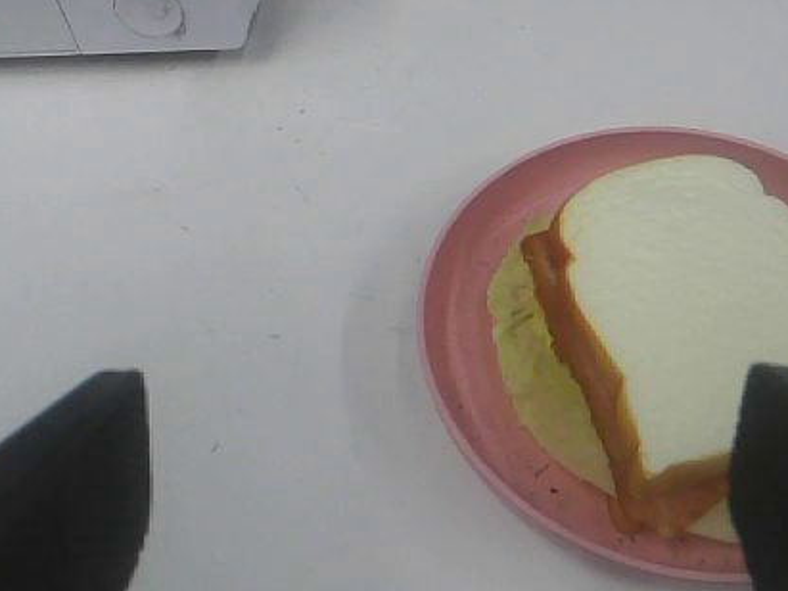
After a horizontal flip (left swapped with right), which half of the image would the sandwich be in, right or left?
A) left B) right
A) left
Judging by the camera image, is 'the gripper is not to the left of the sandwich' true or false?
A) true B) false
B) false
